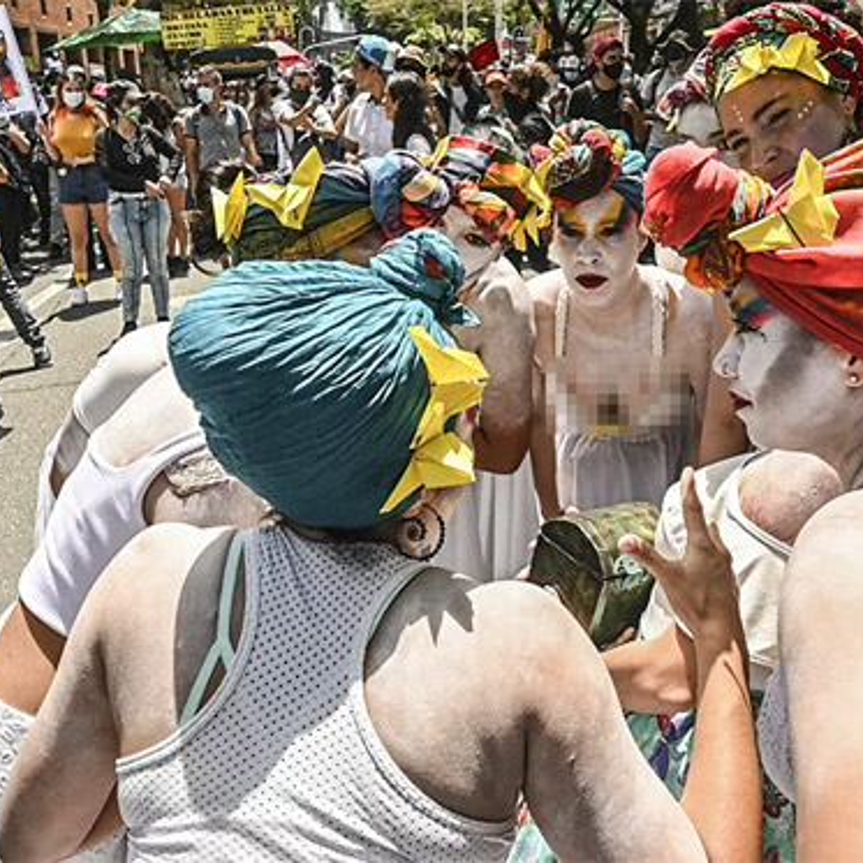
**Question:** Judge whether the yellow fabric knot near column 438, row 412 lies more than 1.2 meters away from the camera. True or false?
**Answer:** true

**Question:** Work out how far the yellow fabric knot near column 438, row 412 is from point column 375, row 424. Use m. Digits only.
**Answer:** 0.07

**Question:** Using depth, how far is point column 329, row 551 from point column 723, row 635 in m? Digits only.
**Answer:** 0.51

